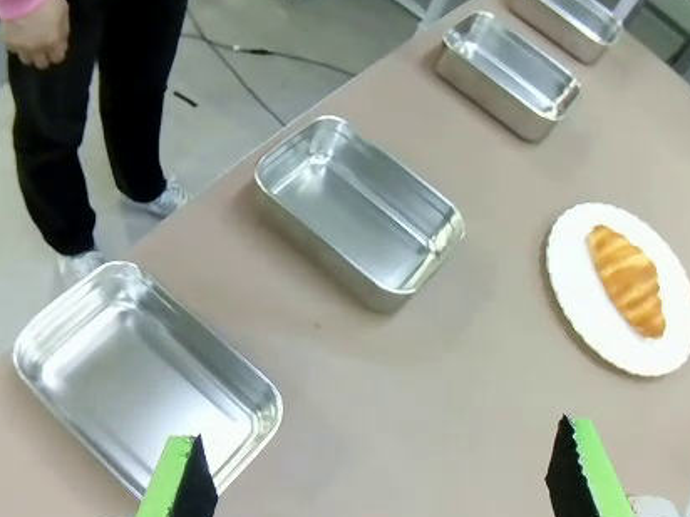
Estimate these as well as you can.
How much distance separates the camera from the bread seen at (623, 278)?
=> 63.8 cm
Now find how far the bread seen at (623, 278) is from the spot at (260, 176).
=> 41.4 cm
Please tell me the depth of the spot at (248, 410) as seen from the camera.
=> 46.4 cm
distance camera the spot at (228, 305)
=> 52.0 cm
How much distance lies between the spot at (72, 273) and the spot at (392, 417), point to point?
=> 113.7 cm
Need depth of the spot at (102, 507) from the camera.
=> 40.3 cm
